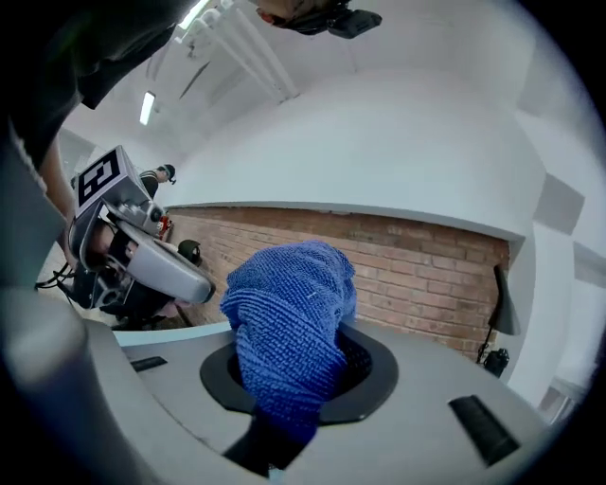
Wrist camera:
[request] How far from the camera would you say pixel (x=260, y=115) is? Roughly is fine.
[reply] Measured from the camera, pixel (x=260, y=115) is 52 in away.
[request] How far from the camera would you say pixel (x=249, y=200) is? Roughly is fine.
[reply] Measured from the camera, pixel (x=249, y=200) is 38 in away.
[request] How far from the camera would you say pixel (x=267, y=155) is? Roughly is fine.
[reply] Measured from the camera, pixel (x=267, y=155) is 40 in away.
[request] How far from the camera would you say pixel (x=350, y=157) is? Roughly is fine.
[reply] Measured from the camera, pixel (x=350, y=157) is 27 in away.
